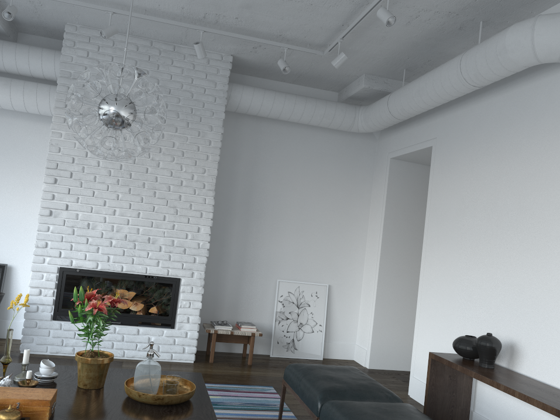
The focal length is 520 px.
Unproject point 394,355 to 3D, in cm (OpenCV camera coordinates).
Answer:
(132, 168, 601)

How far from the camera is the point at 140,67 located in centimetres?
525

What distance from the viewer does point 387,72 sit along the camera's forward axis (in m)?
5.49

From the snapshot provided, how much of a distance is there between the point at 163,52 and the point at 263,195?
192cm

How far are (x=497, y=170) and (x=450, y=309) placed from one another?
4.11 feet

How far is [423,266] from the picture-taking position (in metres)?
5.04

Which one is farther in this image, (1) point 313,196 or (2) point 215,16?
(1) point 313,196

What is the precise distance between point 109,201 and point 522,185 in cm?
370

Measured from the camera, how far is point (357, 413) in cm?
275

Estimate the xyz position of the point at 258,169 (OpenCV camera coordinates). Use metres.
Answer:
(-0.25, -0.47, 6.11)

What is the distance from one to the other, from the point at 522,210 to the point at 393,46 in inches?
76.7

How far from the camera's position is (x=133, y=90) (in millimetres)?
2747

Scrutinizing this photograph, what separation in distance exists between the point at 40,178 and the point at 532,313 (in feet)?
15.9

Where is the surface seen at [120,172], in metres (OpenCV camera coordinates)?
(-1.59, -0.38, 5.16)

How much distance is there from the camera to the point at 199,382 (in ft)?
10.5

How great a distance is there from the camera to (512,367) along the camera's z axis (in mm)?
3669

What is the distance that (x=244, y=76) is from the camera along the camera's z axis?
6.10 meters

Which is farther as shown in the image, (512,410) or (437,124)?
(437,124)

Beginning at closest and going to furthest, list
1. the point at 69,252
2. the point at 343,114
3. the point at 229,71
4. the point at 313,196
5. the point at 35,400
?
the point at 35,400 < the point at 69,252 < the point at 229,71 < the point at 343,114 < the point at 313,196

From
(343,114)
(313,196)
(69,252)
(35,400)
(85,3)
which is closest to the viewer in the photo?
(35,400)

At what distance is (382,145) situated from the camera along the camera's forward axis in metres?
6.30

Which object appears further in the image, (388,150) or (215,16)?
(388,150)

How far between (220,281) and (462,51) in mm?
3478
